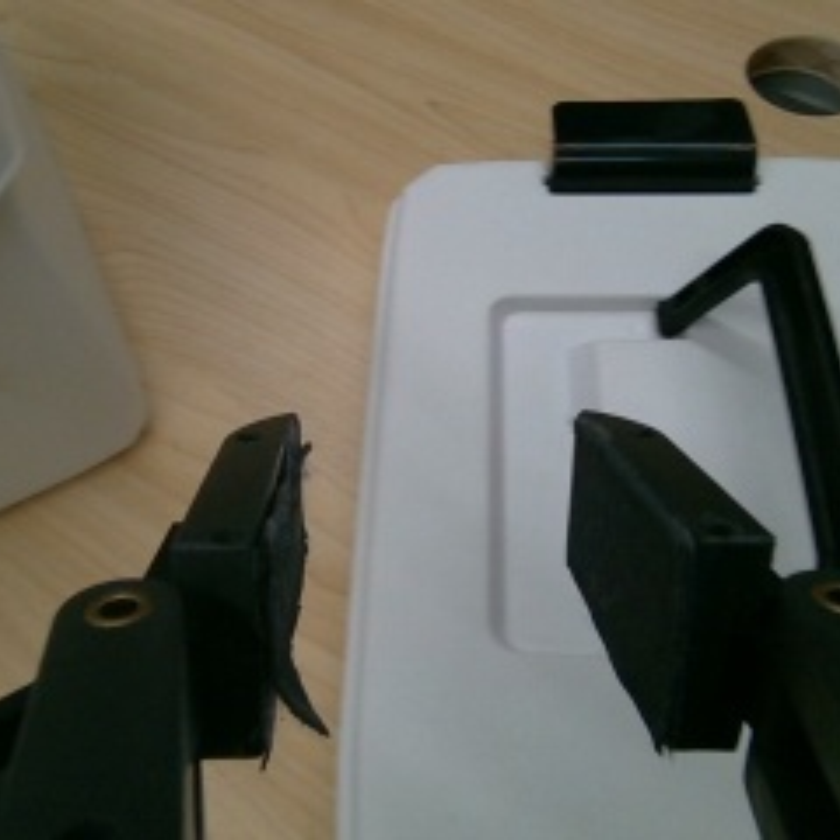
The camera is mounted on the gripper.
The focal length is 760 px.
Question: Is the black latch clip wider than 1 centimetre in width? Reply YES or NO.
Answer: YES

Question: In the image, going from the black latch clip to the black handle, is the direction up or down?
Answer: down

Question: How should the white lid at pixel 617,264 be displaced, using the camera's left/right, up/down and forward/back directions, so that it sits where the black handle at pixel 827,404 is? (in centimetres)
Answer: right by 0.9; down by 4.7; back by 10.0

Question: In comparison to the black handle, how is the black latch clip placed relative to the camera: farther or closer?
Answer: farther

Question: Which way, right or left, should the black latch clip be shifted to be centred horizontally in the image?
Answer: left

